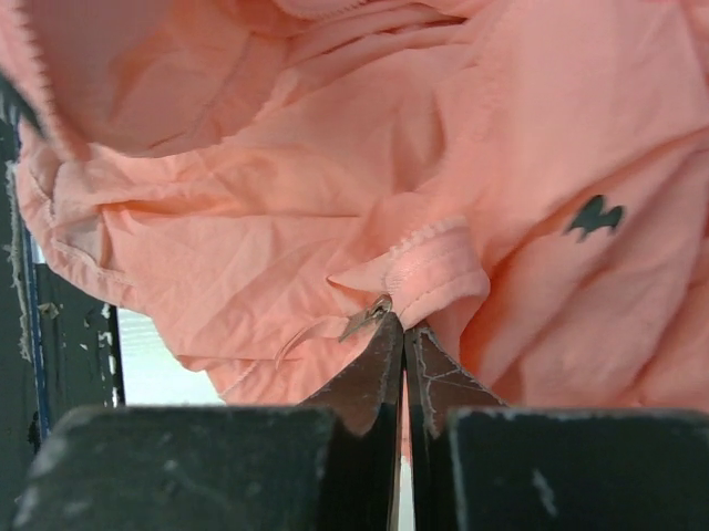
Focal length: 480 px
The fabric at <579, 172> is located 2.7in from the end effector's fingertips.
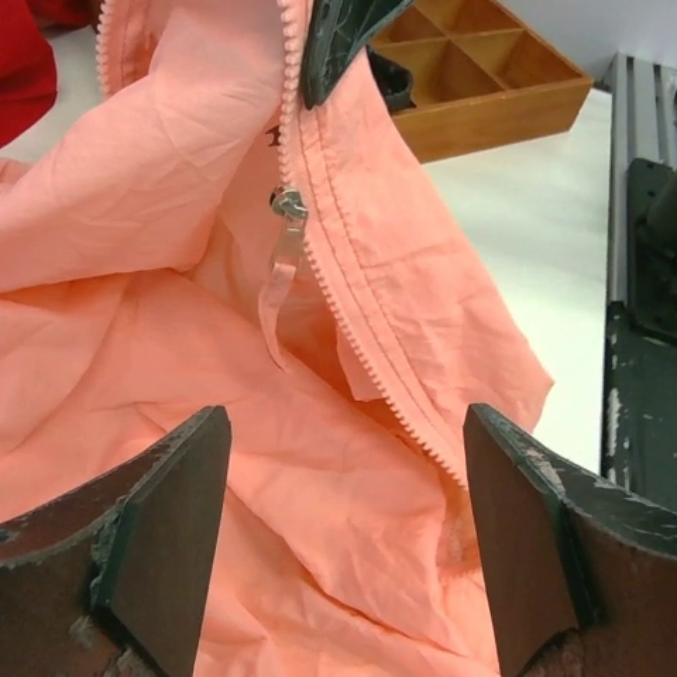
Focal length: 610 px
The paler pink garment at <10, 309> is located 6.8in from the end effector's fingertips.
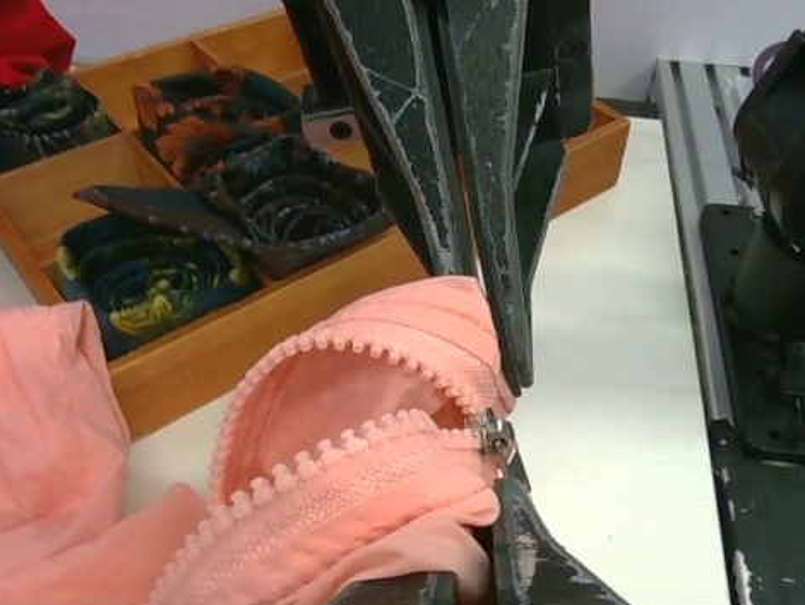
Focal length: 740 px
The fabric at <36, 119> is located 15.6in from the end effector's fingertips.
